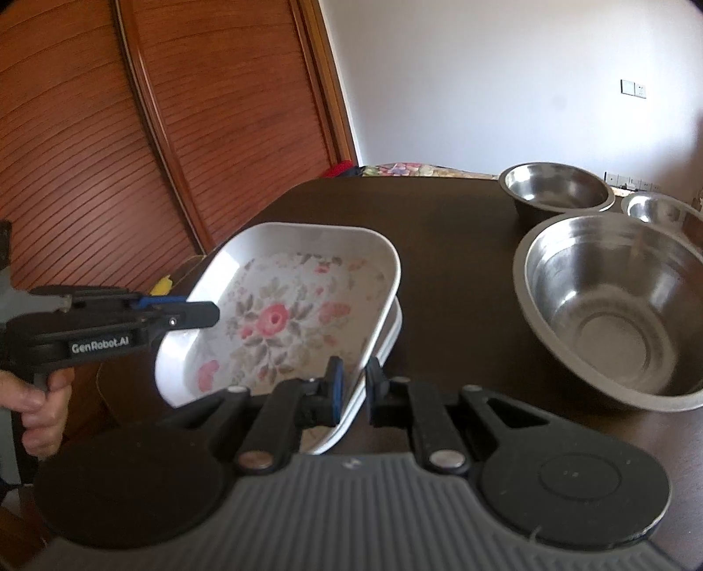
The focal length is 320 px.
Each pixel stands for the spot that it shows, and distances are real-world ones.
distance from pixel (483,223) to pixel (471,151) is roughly 179 centimeters
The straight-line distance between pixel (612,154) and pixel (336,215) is 184 centimeters.
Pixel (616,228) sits 17 centimeters from the camera.
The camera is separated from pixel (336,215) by 40 centimeters.
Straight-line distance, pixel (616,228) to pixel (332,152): 121 centimeters.
